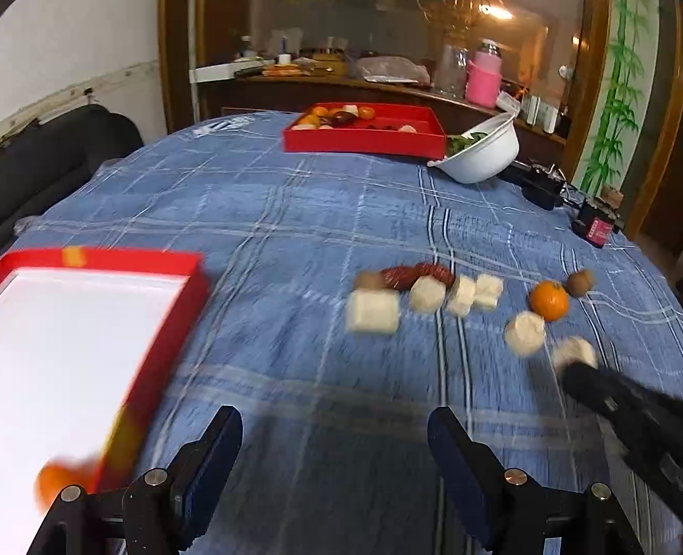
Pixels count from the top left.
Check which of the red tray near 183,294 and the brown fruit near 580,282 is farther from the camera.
the brown fruit
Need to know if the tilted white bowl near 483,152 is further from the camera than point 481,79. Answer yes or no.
no
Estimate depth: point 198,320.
approx. 188 mm
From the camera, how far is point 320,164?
approx. 406 mm
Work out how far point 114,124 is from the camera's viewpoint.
approx. 923 mm
